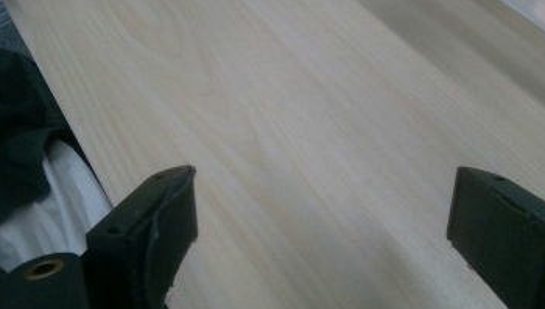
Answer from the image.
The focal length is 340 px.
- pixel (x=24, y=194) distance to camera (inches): 9
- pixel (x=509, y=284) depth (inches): 3
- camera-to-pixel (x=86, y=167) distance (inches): 10
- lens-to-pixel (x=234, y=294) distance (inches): 5
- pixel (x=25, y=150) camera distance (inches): 10
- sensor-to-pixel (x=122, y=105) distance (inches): 7
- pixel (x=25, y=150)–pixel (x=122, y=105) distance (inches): 5
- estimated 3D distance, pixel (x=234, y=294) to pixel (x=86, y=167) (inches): 7
